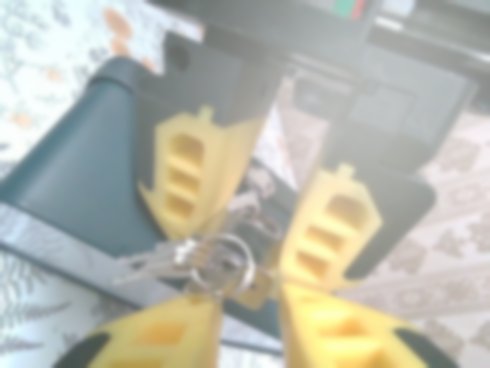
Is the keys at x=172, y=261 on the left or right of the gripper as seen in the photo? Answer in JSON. {"estimate": "left"}
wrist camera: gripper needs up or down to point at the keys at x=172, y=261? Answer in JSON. {"estimate": "up"}
